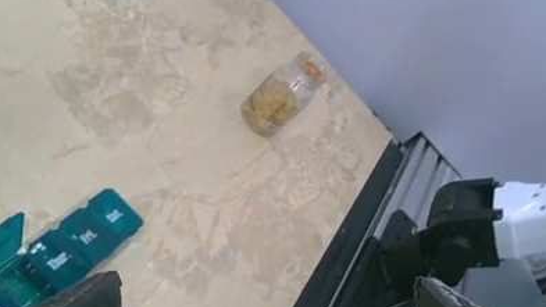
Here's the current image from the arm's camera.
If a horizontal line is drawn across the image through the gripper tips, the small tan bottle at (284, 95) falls above it.
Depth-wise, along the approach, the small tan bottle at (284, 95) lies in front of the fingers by 37 cm.
